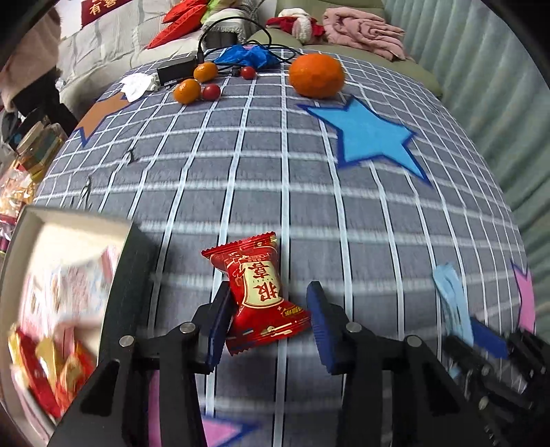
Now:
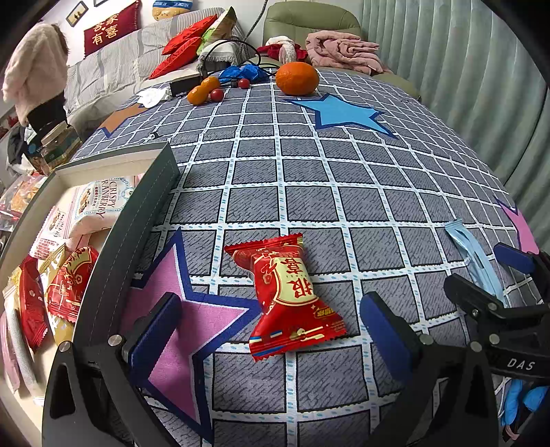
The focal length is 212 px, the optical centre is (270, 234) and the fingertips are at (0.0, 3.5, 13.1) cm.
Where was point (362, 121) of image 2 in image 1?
[393, 151]
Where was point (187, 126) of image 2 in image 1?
[169, 145]
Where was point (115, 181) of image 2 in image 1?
[81, 268]
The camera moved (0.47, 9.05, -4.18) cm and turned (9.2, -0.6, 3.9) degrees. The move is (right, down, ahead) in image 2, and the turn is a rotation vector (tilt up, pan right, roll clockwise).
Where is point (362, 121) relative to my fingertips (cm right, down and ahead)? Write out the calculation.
In image 1: (393, 151)
Lens distortion: too large to triangulate
Depth ≈ 24.6 cm
Right of the camera ≈ 12.9 cm
Down from the camera ≈ -15.9 cm
Offset = (right, down, depth) − fingertips = (12.9, -15.9, 24.6) − (0.0, 3.5, 13.1) = (12.9, -19.4, 11.5) cm
Between the fingers? no
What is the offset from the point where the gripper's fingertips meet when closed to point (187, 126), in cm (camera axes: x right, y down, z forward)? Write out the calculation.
In image 1: (169, 145)
Lens distortion: too large to triangulate
Depth ≈ 23.8 cm
Right of the camera ≈ -10.9 cm
Down from the camera ≈ -14.3 cm
Offset = (right, down, depth) − fingertips = (-10.9, -14.3, 23.8) − (0.0, 3.5, 13.1) = (-10.9, -17.8, 10.7) cm
Between the fingers? no
